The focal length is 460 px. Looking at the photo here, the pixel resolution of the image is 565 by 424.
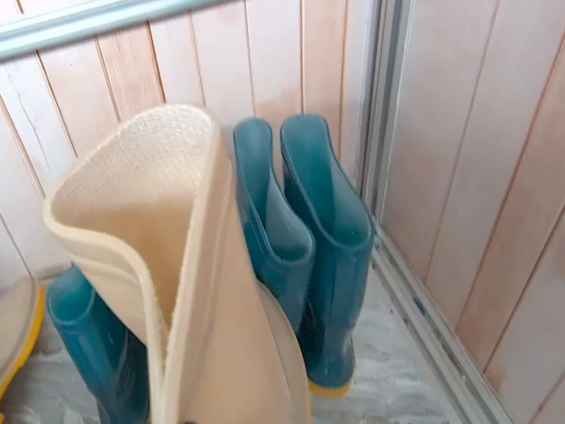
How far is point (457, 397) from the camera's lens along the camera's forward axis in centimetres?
59.3

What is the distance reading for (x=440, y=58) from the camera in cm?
56.6

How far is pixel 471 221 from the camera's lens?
1.930ft

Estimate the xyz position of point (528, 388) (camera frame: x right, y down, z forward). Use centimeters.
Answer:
(24.5, 17.2, 57.5)

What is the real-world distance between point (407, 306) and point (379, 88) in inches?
10.58

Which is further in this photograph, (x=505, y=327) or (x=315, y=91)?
(x=315, y=91)

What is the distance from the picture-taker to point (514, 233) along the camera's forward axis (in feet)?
1.742

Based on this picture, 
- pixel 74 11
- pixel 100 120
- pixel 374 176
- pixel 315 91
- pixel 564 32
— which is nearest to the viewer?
pixel 564 32

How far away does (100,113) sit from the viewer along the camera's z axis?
0.574 m

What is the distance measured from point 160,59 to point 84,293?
0.316m

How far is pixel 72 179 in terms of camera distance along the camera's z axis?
0.146m

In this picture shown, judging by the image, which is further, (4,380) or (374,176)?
(374,176)

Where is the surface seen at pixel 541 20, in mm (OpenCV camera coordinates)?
(201, -147, 432)

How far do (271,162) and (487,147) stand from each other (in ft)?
0.754

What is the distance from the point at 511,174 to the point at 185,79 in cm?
36.8

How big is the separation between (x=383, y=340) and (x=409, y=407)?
3.07 inches

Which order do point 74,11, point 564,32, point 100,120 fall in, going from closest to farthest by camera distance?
point 564,32 < point 74,11 < point 100,120

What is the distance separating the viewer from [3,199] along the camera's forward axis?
1.988ft

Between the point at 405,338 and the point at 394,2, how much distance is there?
1.229ft

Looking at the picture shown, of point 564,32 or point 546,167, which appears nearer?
point 564,32

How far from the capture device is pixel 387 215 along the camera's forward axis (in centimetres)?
78.1

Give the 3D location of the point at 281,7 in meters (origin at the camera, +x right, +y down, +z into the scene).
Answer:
(-0.007, -0.230, 0.559)

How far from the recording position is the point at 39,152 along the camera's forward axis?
1.906 ft
